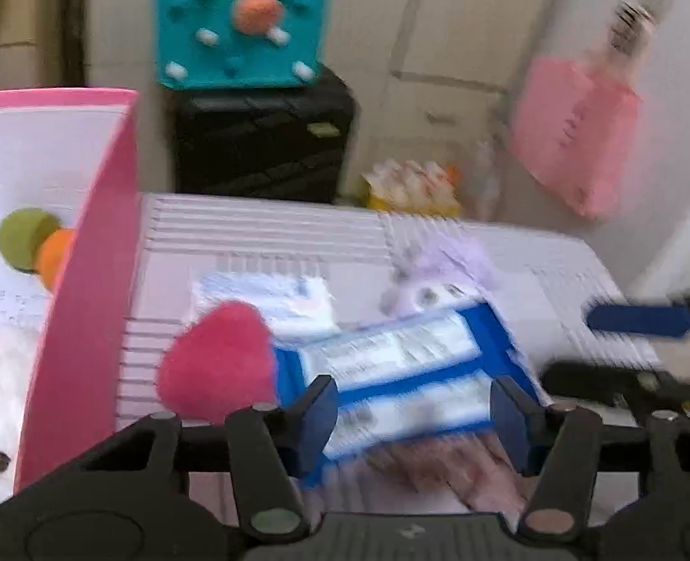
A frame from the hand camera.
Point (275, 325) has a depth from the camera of 25.2 centimeters.
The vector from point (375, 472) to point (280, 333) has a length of 8.9 centimeters.
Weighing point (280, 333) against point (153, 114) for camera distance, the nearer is point (280, 333).
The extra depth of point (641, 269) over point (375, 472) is 51.2 centimeters.
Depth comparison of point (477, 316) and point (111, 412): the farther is point (477, 316).
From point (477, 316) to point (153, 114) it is 91.3 centimeters.
